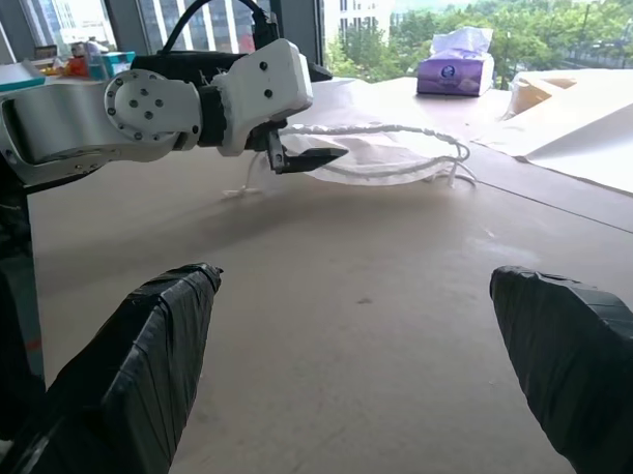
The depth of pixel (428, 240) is 31.5 centimetres.
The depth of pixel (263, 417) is 18.8 centimetres.
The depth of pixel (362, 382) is 20.2 centimetres.
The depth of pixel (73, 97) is 25.9 centimetres.
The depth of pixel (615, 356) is 6.3 centimetres.
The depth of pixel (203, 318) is 9.3 centimetres.
